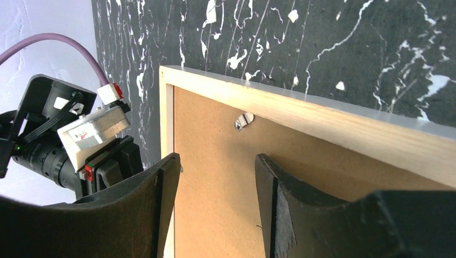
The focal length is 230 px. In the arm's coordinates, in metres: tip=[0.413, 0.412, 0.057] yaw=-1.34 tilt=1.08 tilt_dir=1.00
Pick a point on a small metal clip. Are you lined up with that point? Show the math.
Small metal clip: at (246, 118)
Where the gripper would land if lowered vertically: (247, 151)
Error right in the picture: about 0.003 m
Error up in the picture: about 0.024 m
Picture right, in the arm's axes = (cos(yaw), sin(yaw)) = (cos(-1.34), sin(-1.34)) = (0.229, -0.973)
Picture up, in the arm's axes = (-sin(yaw), cos(yaw)) = (0.973, 0.229)
Move = error right * picture right + error up * picture up = 0.003 * (0.229, -0.973) + 0.024 * (0.973, 0.229) = (0.024, 0.003) m
New position = tip + move = (0.413, 0.412) + (0.024, 0.003) = (0.437, 0.415) m
Distance to move = sqrt(0.024^2 + 0.003^2) = 0.024 m
Lined up (within 0.02 m)? 0.024 >= 0.02, so no
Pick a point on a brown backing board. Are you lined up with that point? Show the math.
Brown backing board: at (217, 222)
Where the gripper would land if lowered vertically: (247, 151)
Error right in the picture: about -0.041 m
Error up in the picture: about -0.078 m
Picture right, in the arm's axes = (cos(yaw), sin(yaw)) = (cos(-1.34), sin(-1.34)) = (0.229, -0.973)
Picture up, in the arm's axes = (-sin(yaw), cos(yaw)) = (0.973, 0.229)
Move = error right * picture right + error up * picture up = -0.041 * (0.229, -0.973) + (-0.078) * (0.973, 0.229) = (-0.085, 0.022) m
New position = tip + move = (0.413, 0.412) + (-0.085, 0.022) = (0.328, 0.434) m
Distance to move = sqrt((-0.085)^2 + 0.022^2) = 0.088 m
Lined up (within 0.02 m)? 0.088 >= 0.02, so no
